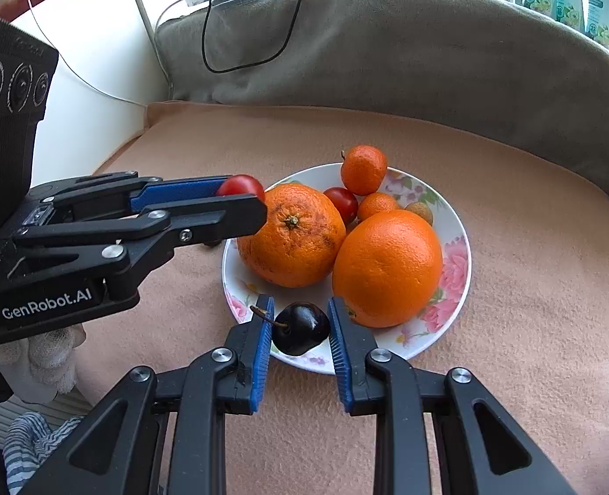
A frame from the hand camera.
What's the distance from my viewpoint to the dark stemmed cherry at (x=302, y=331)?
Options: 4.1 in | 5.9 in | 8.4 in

4.1 in

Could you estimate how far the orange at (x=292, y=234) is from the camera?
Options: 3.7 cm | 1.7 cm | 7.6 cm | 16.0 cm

16.0 cm

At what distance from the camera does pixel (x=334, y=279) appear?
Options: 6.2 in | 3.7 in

6.2 in

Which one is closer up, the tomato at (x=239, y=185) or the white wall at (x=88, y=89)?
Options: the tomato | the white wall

the tomato

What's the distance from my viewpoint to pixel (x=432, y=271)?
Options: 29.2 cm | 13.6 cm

13.6 cm

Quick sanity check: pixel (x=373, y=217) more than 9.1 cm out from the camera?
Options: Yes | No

Yes

